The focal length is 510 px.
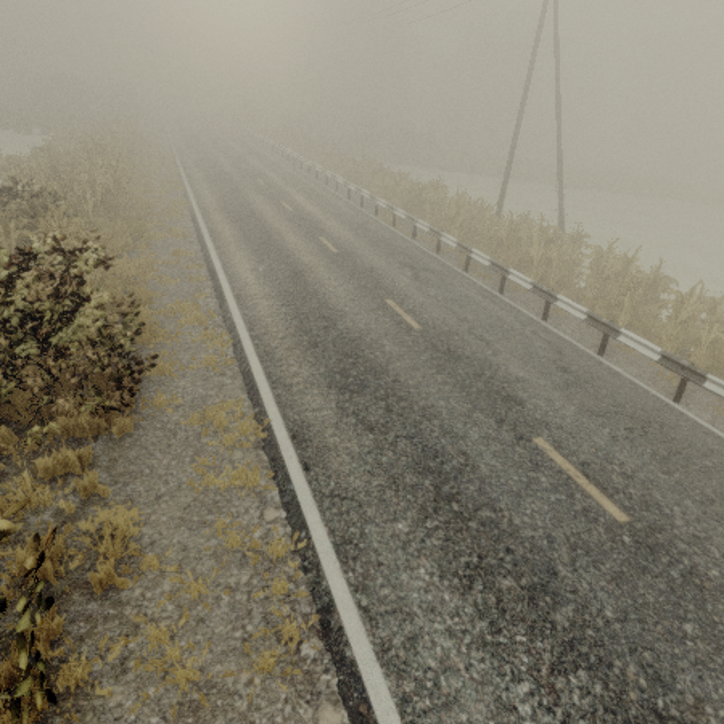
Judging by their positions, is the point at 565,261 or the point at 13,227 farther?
the point at 565,261

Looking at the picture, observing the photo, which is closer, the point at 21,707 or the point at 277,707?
the point at 21,707

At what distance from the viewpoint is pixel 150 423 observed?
7769 mm

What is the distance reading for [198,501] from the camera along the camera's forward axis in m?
6.50

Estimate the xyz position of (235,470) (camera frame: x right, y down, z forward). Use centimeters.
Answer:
(-161, 137, 690)

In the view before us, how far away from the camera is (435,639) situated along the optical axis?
16.2 ft

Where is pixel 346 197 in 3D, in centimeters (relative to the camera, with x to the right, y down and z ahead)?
(-77, -875, 2656)

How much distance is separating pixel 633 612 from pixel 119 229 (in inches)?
600

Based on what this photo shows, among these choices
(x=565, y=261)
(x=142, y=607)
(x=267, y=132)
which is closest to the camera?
(x=142, y=607)

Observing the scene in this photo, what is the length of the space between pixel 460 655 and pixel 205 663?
2250mm

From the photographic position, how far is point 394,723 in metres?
4.34

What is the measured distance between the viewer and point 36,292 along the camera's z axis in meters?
6.41

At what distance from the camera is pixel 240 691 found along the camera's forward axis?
4.63m

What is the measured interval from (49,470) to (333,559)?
369 cm

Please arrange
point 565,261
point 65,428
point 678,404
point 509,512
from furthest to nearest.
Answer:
point 565,261 → point 678,404 → point 65,428 → point 509,512

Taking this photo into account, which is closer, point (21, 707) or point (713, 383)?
point (21, 707)

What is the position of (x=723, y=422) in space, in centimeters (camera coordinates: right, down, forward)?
(679, 111, 940)

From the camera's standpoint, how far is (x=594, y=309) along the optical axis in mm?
14110

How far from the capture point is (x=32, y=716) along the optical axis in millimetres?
4140
